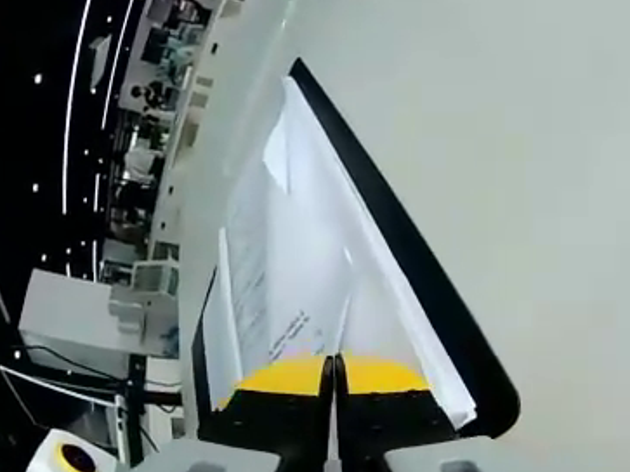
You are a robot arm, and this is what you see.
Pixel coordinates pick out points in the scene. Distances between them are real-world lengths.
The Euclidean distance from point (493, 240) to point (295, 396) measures 8 cm.
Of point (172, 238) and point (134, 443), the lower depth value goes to point (134, 443).
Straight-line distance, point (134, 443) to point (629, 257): 73 cm.
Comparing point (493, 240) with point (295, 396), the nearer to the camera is point (295, 396).
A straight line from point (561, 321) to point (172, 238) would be 312 cm long.
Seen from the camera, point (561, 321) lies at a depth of 9 cm.
